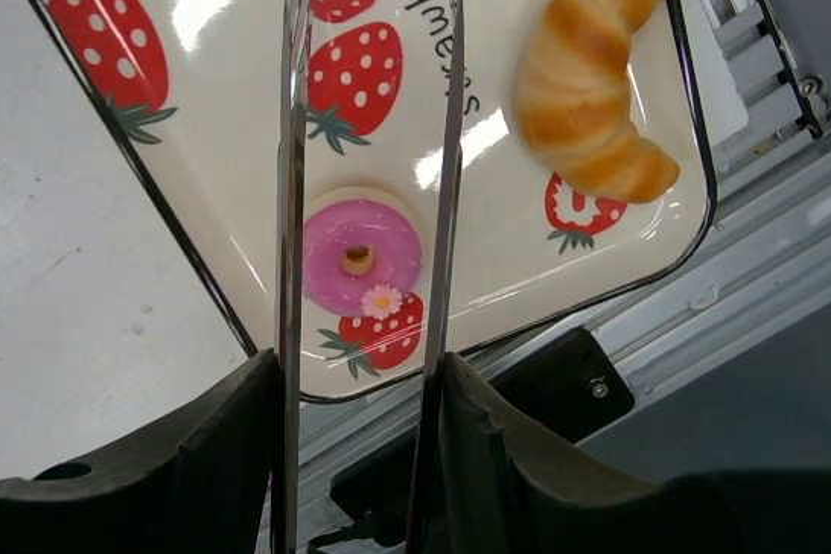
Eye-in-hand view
Query: Would turning the camera left swing it toward or away from the strawberry-print tray at <162, 14>?
A) toward B) away from
Result: A)
Query: If the arm must approach the croissant at <577, 128> from the side without crossing over the pink doughnut at <358, 222> in the image, should it come from the left or right?
A) left B) right
Result: B)
Query: To narrow the gap between the pink doughnut at <358, 222> and the croissant at <577, 128> by nudging only the croissant at <577, 128>, which side of the croissant at <577, 128> do you touch, left or right, in the camera's view?
A) right B) left
Result: A)
